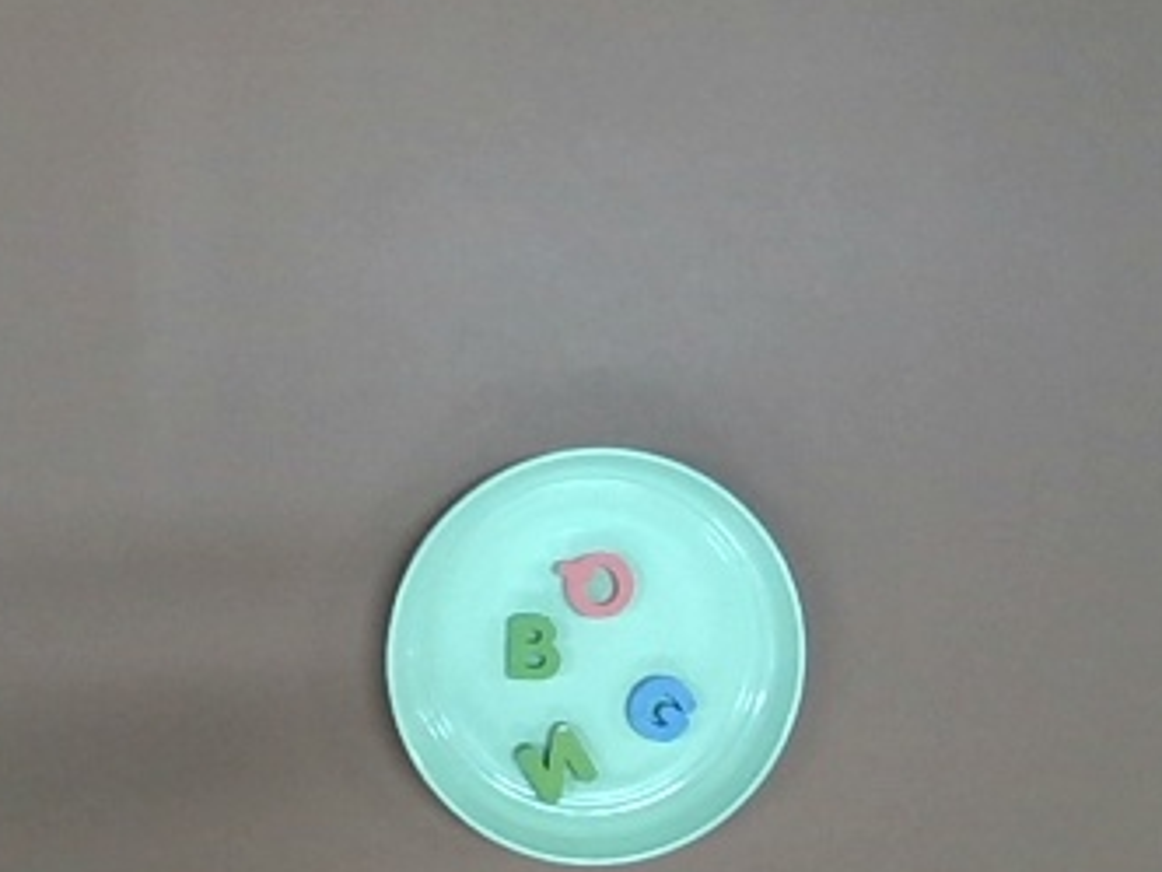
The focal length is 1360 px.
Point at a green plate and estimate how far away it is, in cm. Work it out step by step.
Location: (596, 625)
Edges: (386, 656), (803, 656)
Span in pixels = 803 − 386 = 417 px
Real span ≈ 19.8 cm
Depth = focal length × real span ÷ span in pixels = 1360 × 19.8 ÷ 417 = 64.6 cm
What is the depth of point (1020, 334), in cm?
66.2
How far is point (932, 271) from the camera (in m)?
0.658
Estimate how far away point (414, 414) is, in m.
0.649
